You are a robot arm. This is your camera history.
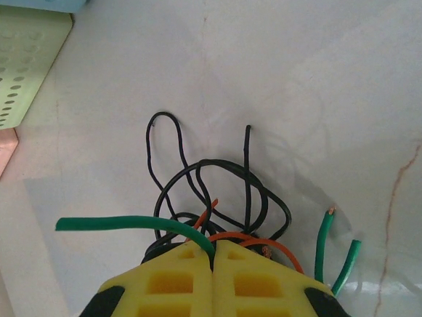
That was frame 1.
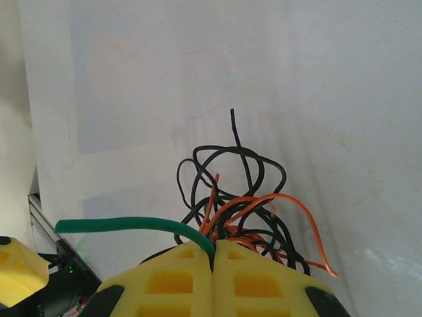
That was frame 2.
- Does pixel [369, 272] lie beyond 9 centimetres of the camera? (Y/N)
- Y.
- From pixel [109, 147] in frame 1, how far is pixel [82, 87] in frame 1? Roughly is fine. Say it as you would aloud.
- Five centimetres.
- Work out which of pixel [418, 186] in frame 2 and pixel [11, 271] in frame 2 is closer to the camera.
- Pixel [418, 186] in frame 2.
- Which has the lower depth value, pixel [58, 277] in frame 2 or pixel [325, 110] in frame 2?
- Pixel [325, 110] in frame 2.
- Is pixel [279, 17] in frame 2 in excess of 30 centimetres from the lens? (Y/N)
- N.
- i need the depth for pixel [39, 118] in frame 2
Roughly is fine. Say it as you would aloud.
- Forty-nine centimetres.
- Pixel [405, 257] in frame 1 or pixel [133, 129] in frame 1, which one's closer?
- Pixel [405, 257] in frame 1.
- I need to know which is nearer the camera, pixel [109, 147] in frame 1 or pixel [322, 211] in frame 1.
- Pixel [322, 211] in frame 1.
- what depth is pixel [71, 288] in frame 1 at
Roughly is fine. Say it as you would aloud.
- Thirty-three centimetres.
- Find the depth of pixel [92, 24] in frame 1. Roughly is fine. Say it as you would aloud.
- Eighteen centimetres.
